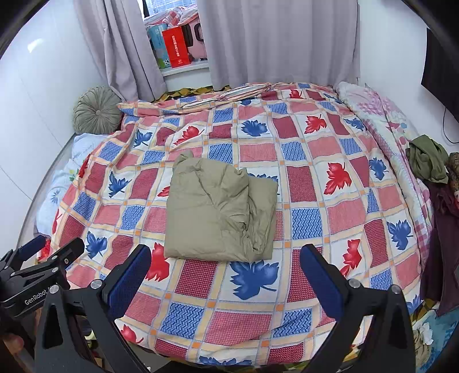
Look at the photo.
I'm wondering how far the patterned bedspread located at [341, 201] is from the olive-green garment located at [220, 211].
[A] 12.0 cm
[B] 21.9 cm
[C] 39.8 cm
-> C
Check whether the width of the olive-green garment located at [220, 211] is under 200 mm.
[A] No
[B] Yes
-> A
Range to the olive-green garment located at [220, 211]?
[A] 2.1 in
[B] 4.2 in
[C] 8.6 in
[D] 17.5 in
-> D
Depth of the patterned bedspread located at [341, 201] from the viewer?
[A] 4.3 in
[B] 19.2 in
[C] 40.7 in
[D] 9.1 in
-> B
